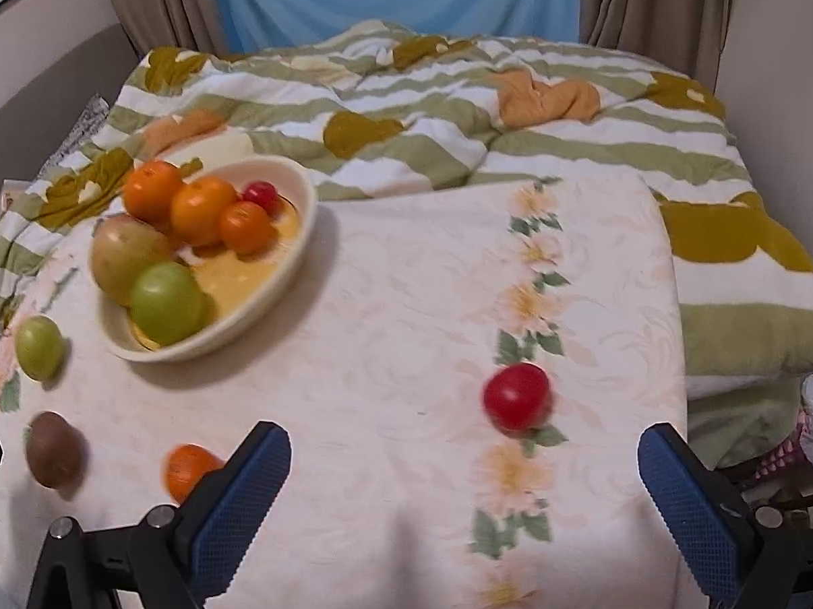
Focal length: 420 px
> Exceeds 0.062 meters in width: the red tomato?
no
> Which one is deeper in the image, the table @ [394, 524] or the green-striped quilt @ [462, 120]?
The green-striped quilt is the farther one.
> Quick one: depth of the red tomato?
The red tomato sits about 0.187 meters away.
